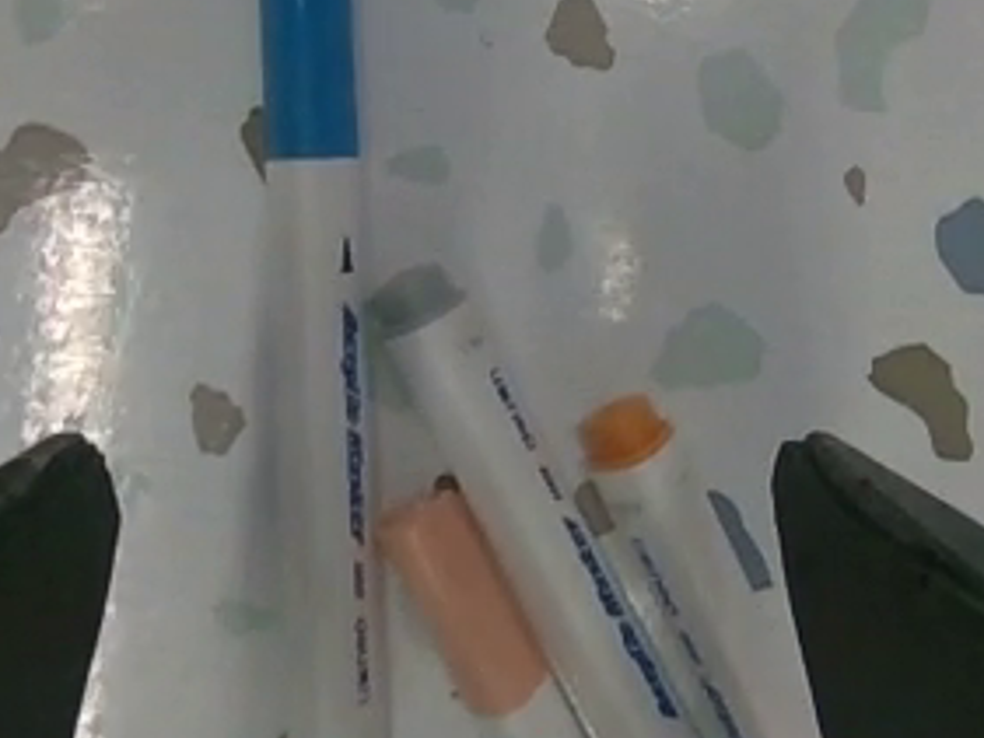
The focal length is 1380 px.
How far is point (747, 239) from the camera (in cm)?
19.2
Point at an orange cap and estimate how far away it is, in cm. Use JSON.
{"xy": [428, 540], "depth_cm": 19.0}
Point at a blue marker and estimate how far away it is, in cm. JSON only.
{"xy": [327, 505], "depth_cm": 19.0}
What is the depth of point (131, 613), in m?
0.200
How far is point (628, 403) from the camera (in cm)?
19.3
